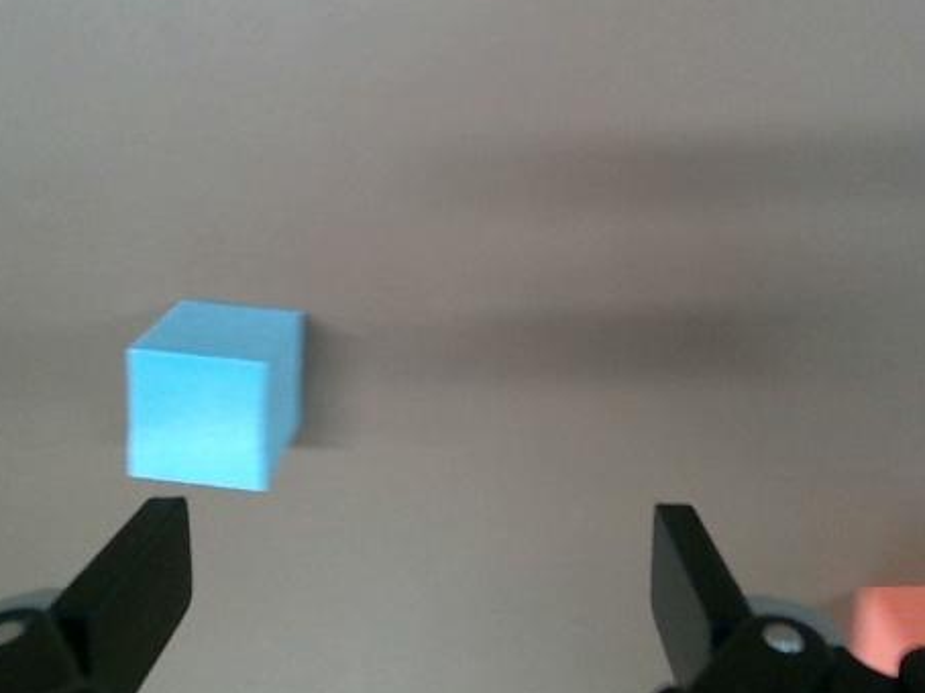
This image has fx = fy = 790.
Which way should a virtual pan shift the view, right or left, so that the orange block at (907, 616) drifts toward the edge?
Answer: Left
If someone crossed the orange block at (907, 616) over to the gripper's opposite side, would it move left or right as seen by the camera?
Answer: Left
The blue block at (214, 371) would fall on which page of a book spread, left or right, if the image is printed mirrored?
Answer: Right
Sliding the blue block at (214, 371) straight sideways out of the frame, which way is the longer trip, left or right?
Answer: Right
